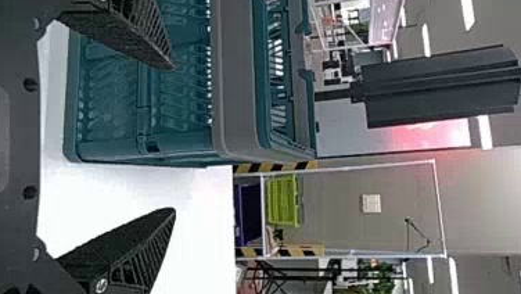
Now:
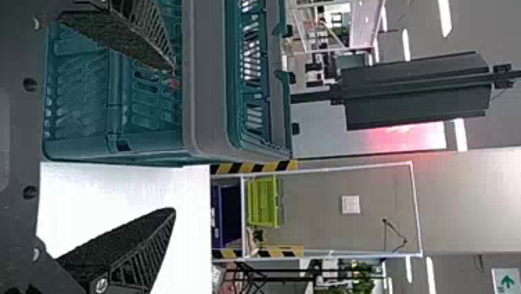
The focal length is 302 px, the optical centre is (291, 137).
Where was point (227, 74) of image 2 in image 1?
[256, 73]
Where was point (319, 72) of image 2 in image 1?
[336, 70]
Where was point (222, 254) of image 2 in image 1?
[243, 252]
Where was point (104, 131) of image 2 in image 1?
[134, 132]
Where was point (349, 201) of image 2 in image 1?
[370, 200]
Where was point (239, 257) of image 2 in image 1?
[259, 255]
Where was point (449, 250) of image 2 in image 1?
[474, 250]
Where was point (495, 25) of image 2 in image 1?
out of view
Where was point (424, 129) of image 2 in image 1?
[447, 127]
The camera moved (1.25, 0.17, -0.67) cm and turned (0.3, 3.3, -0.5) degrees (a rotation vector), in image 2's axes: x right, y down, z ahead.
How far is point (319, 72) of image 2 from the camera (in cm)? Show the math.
Same point in image 1: (336, 70)
Lens distortion: small
Without the rotation = (336, 70) rotated by (-0.3, -3.3, 0.5) degrees = (319, 72)
Shift in x = 319 - 319 = 0 px, too small to triangulate
Estimated depth ~ 446.6 cm
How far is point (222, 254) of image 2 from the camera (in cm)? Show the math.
Same point in image 1: (243, 252)
Lens distortion: small
Without the rotation = (243, 252) rotated by (-0.3, -3.3, 0.5) degrees = (224, 255)
Shift in x = 224 - 222 = 2 px, too small to triangulate
Estimated depth ~ 198.3 cm
